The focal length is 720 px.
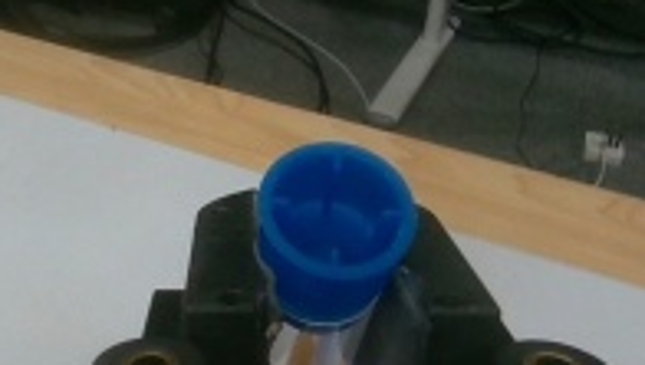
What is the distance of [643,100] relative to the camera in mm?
1685

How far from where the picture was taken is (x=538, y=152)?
150.9 centimetres

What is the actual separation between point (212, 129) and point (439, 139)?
109.1 cm

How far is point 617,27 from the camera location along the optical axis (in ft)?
6.346

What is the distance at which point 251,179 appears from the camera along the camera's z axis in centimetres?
40.7

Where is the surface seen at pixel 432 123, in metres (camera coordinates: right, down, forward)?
(0.228, -0.124, 1.565)

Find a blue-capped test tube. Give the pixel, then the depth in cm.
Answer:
(337, 231), 8.8 cm

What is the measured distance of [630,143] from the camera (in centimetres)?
155.8

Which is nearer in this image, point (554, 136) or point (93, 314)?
point (93, 314)

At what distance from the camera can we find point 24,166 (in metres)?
0.399

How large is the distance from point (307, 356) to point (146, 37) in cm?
174.2

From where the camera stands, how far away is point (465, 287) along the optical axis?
0.265 ft

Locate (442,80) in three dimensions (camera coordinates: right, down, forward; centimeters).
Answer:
(26.8, -23.2, 169.6)

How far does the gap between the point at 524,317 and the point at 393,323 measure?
0.915 feet

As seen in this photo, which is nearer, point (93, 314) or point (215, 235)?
point (215, 235)

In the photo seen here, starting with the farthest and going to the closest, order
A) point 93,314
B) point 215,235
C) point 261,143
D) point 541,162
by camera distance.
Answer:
point 541,162 > point 261,143 > point 93,314 > point 215,235

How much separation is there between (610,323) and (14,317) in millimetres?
277

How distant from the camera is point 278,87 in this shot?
1.648 metres
